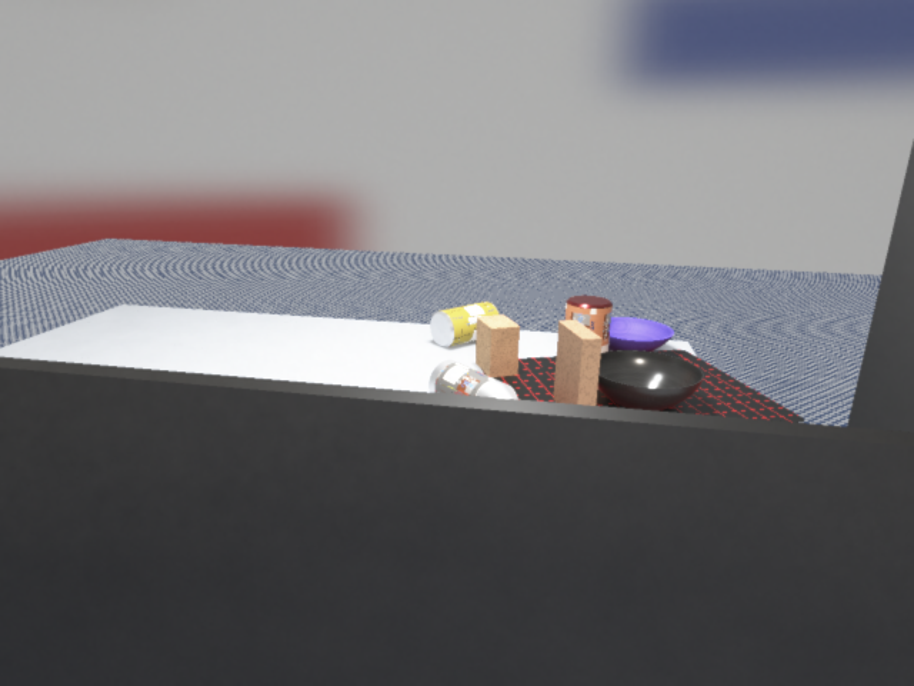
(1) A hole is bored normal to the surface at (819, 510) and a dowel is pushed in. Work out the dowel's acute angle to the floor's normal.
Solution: 90 deg
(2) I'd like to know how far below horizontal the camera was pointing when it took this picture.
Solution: 18 deg
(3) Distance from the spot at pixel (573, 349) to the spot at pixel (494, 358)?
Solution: 18 cm
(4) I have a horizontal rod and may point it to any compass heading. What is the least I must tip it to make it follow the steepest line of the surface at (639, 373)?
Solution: 46 deg
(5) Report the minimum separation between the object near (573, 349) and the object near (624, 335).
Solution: 19 cm
